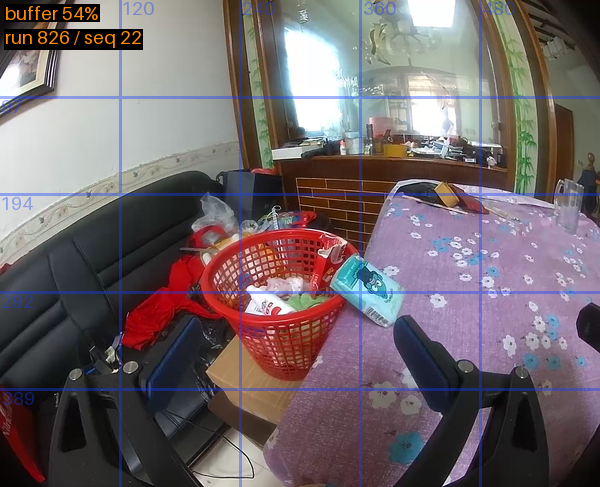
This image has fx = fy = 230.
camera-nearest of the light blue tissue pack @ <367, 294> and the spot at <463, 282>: The light blue tissue pack @ <367, 294>.
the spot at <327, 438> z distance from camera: 4.9 inches.
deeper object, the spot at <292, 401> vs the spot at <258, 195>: The spot at <258, 195>.
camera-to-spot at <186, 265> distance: 36.1 inches.
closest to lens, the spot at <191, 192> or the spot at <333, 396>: The spot at <333, 396>.
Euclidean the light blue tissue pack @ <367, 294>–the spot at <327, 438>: 5.4 inches.
